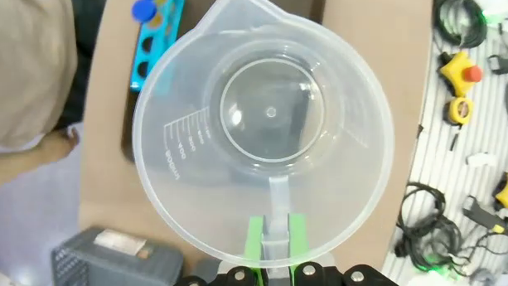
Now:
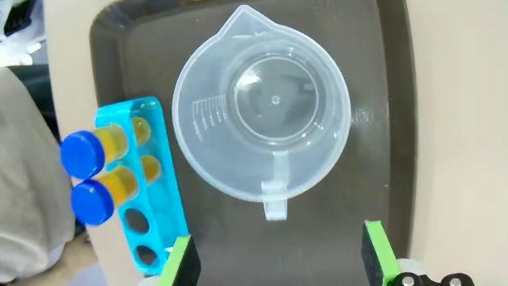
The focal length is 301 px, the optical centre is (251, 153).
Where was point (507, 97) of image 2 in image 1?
[386, 51]
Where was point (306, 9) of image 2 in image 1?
out of view
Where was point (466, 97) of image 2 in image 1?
[356, 42]
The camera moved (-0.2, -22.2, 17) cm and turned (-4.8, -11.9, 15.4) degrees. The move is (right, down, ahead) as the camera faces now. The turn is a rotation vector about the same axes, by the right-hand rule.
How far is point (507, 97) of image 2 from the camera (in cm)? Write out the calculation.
Same point in image 1: (386, 51)
Lens distortion: too large to triangulate
Depth ~ 22.6 cm
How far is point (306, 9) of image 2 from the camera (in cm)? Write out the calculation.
Same point in image 1: out of view, so can't triangulate
Depth ~ 23.8 cm
